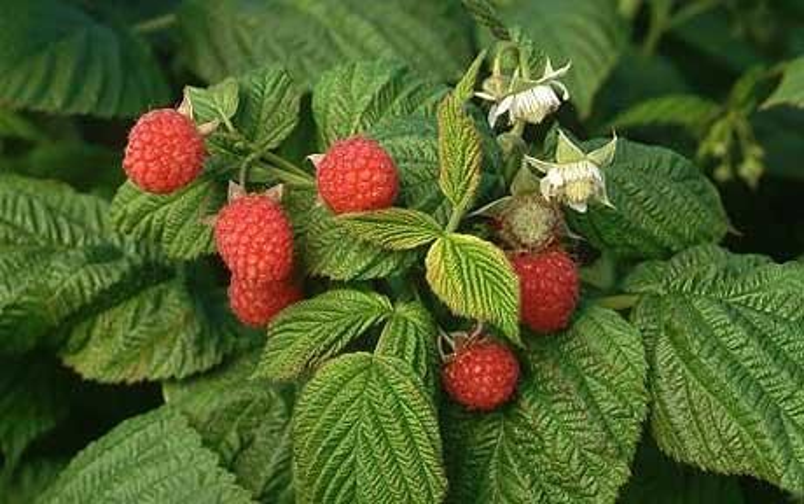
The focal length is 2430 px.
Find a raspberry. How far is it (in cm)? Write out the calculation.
Pixel: (256, 238)
Edge pixels: (236, 198), (275, 280)
Apparent size = sqrt((275 - 236)**2 + (280 - 198)**2) = 91 px
True size ~ 2.2 cm
Depth = focal length * true size / apparent size = 2430 * 2.2 / 91 = 58.7 cm
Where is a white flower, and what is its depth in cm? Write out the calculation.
Pixel: (575, 174)
Edge pixels: (542, 177), (610, 161)
Apparent size = sqrt((610 - 542)**2 + (177 - 161)**2) = 70 px
True size ~ 1.7 cm
Depth = focal length * true size / apparent size = 2430 * 1.7 / 70 = 59.0 cm
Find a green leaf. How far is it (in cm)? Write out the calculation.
Pixel: (156, 333)
Edge pixels: (62, 357), (231, 315)
Apparent size = sqrt((231 - 62)**2 + (357 - 315)**2) = 174 px
True size ~ 5.0 cm
Depth = focal length * true size / apparent size = 2430 * 5.0 / 174 = 69.8 cm
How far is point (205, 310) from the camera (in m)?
0.70
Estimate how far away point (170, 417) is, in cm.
67.6
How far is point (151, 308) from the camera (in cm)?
70.1
